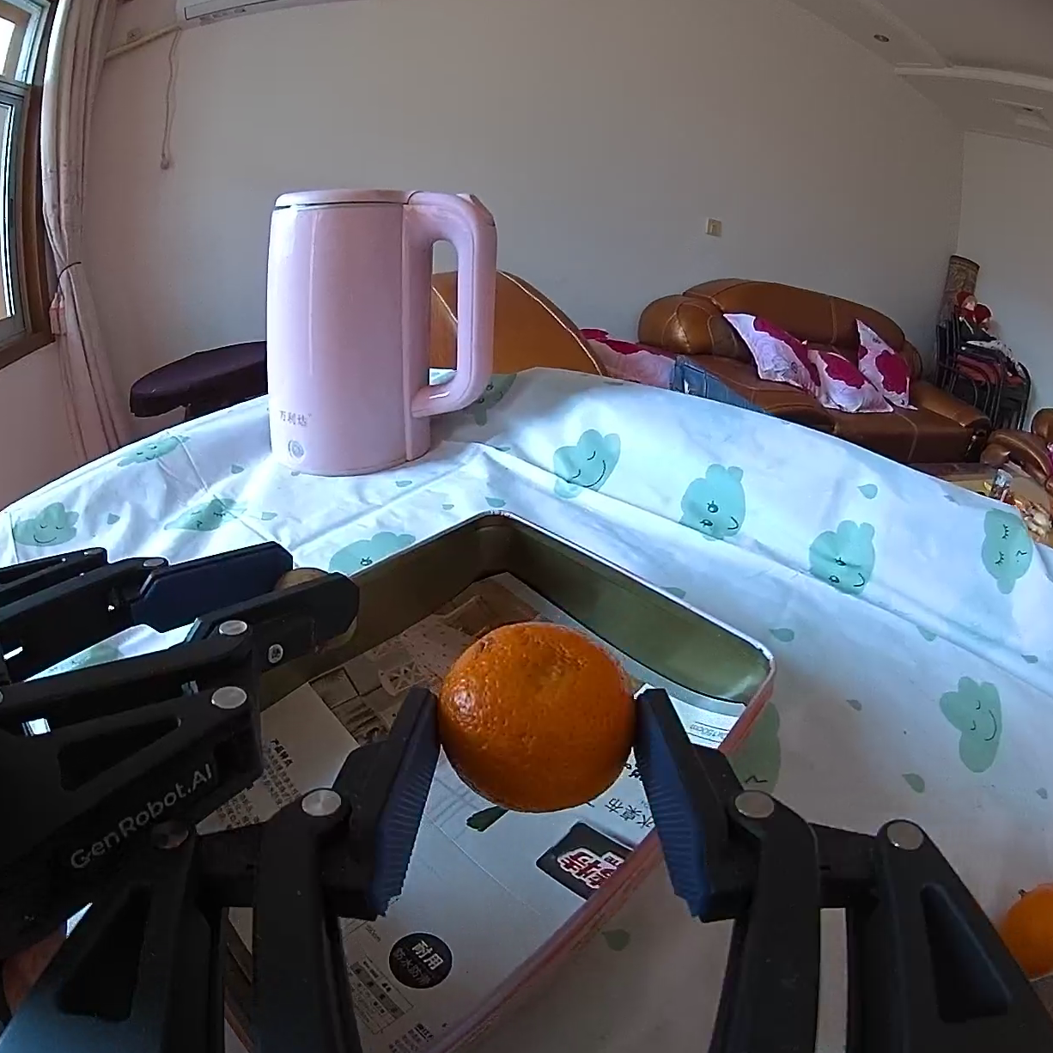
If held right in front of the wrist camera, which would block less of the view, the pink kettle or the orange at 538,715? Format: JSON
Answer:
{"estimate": "the orange"}
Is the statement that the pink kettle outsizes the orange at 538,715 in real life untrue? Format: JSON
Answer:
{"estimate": "no"}
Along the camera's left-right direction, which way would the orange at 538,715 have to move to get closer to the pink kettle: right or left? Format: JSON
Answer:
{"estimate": "left"}
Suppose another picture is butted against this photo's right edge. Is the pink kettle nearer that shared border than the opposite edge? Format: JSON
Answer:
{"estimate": "no"}
